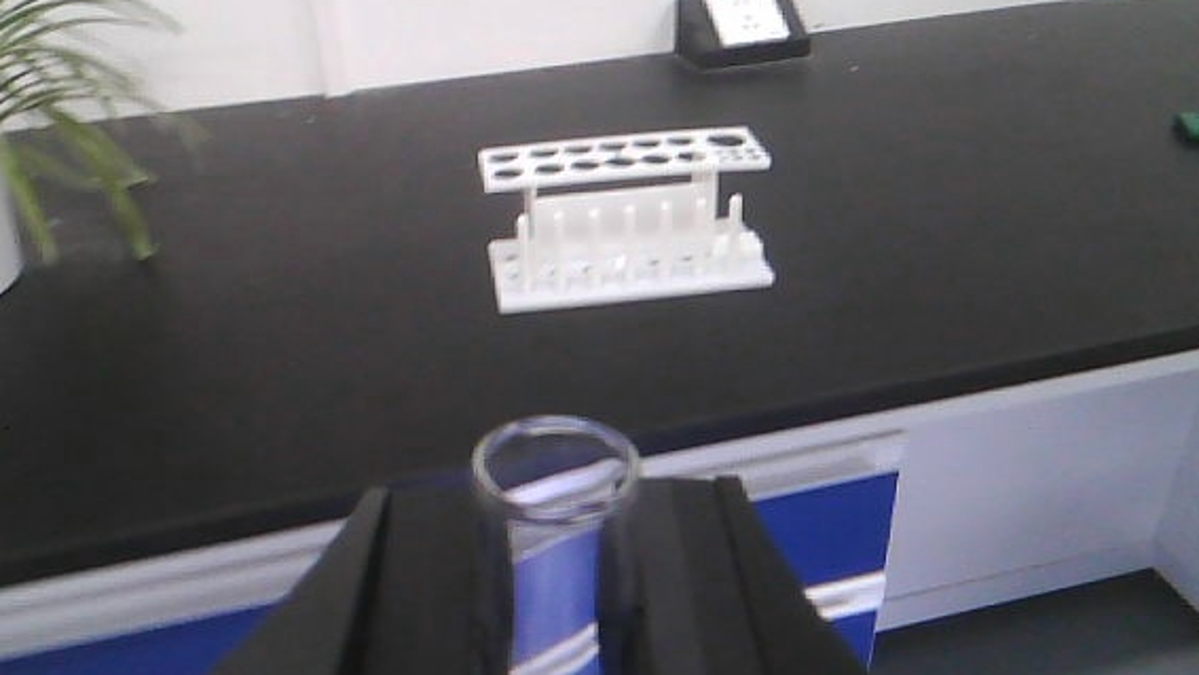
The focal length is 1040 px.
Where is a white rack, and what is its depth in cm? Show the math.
Position in the image: (643, 233)
Endpoints: (622, 136), (638, 298)
Size in pixels = sqrt((638 - 622)^2 + (298 - 136)^2) = 163 px
Real size ≈ 13.3 cm
Depth = focal length * real size / size in pixels = 1040 * 13.3 / 163 = 84.9 cm
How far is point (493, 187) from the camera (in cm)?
78.5
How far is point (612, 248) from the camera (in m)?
0.832
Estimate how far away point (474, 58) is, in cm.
127.9
